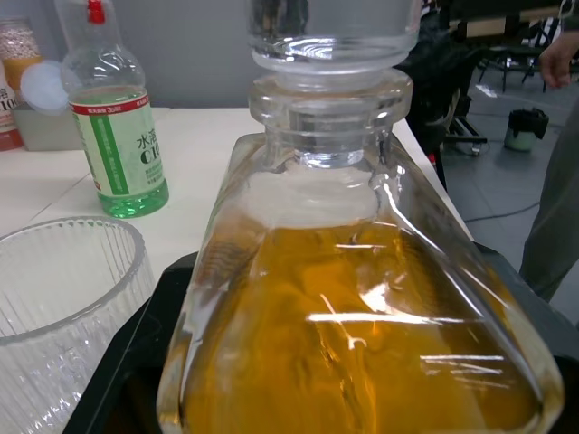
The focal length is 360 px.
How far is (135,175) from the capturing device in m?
0.307

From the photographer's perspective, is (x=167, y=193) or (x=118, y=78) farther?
(x=167, y=193)

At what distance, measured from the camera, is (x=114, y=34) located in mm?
276

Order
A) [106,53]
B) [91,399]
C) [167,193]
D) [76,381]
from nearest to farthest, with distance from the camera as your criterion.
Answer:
[91,399] < [76,381] < [106,53] < [167,193]

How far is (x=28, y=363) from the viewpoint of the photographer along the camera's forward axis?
10.9 cm

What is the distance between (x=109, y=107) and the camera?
0.279 meters

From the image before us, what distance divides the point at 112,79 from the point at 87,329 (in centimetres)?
23.1

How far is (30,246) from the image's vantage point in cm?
15.0

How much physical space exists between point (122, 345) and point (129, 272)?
0.067 m

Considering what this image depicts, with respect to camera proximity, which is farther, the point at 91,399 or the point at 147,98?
the point at 147,98

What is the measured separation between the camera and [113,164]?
0.298 metres

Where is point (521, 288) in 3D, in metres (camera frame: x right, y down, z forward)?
(0.043, 0.013, 0.066)

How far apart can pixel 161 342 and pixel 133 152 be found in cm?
27.4

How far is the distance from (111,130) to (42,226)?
157 mm

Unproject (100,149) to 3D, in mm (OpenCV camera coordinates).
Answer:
(-155, -56, 292)

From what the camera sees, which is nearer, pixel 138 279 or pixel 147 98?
pixel 138 279

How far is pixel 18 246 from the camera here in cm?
14.8

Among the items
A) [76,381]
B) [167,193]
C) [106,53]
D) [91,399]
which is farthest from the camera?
[167,193]

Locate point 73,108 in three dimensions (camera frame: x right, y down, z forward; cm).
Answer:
(-17.3, -8.8, 28.2)

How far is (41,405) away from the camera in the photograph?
0.394ft

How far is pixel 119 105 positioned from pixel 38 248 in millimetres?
169

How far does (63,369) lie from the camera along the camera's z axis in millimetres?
114

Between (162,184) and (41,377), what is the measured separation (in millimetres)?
244
